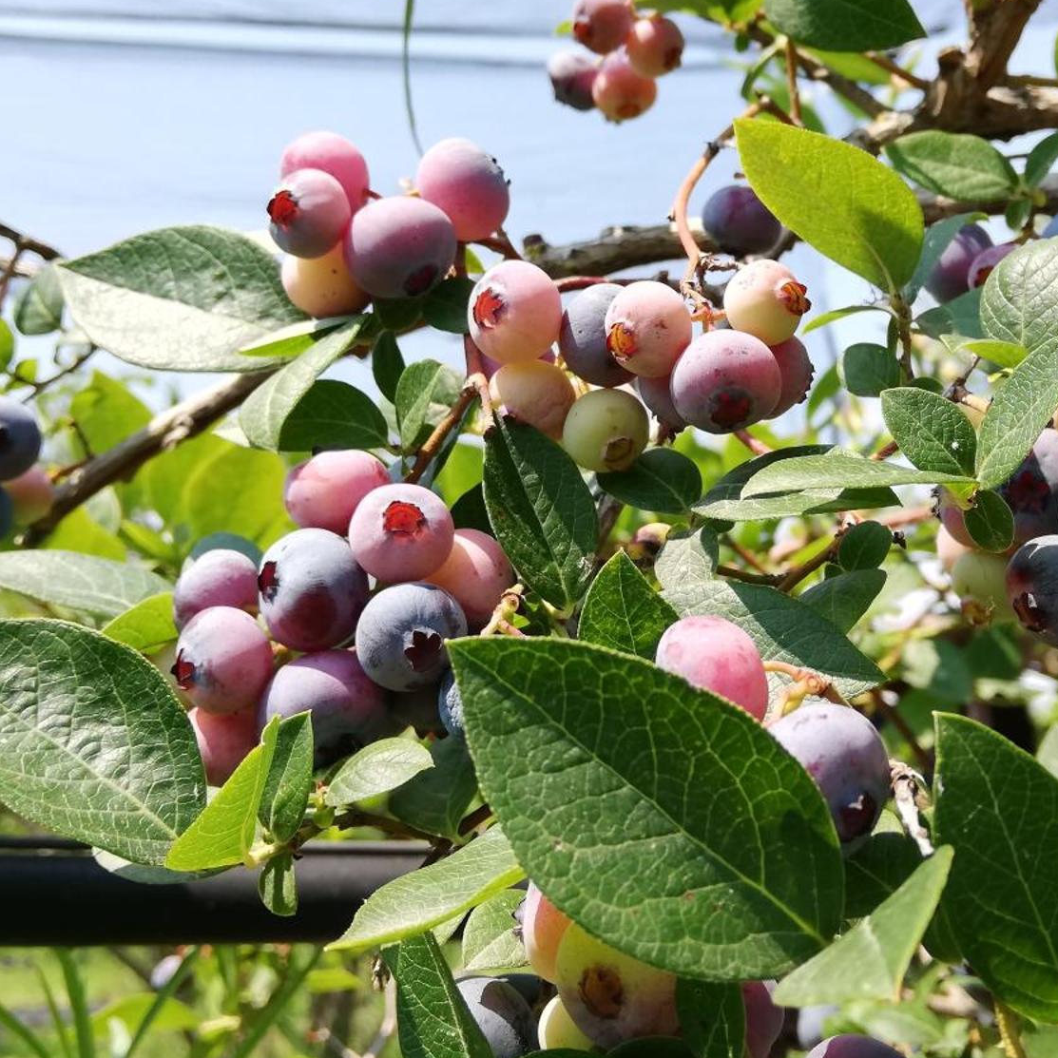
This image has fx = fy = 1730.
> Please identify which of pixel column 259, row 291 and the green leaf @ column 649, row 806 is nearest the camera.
Looks like the green leaf @ column 649, row 806.
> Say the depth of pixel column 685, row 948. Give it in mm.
144 millimeters, roughly.
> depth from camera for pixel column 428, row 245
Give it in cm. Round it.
Estimated at 22 centimeters.
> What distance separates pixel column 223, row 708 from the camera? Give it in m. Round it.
Roughly 0.20 meters from the viewpoint.
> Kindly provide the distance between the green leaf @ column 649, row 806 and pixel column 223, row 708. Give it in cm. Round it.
Looks like 8 centimeters.
